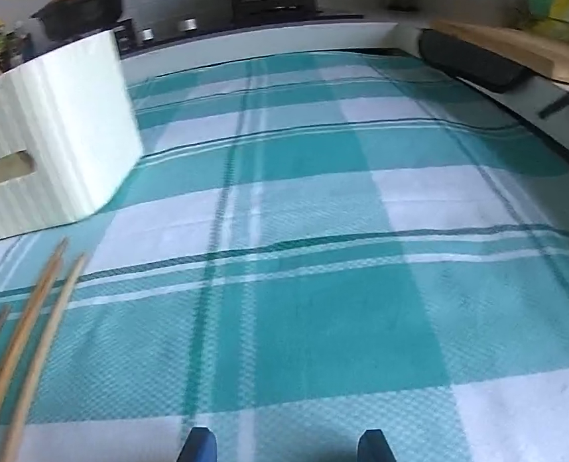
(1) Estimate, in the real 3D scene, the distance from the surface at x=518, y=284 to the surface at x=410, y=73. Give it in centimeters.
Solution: Around 41.6 centimeters, point to point.
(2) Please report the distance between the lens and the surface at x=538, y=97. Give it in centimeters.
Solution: Estimated at 29.4 centimeters.
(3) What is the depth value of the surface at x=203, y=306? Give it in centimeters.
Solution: Maybe 18.3 centimeters.
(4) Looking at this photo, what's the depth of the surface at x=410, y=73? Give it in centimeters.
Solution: Roughly 50.8 centimeters from the viewpoint.
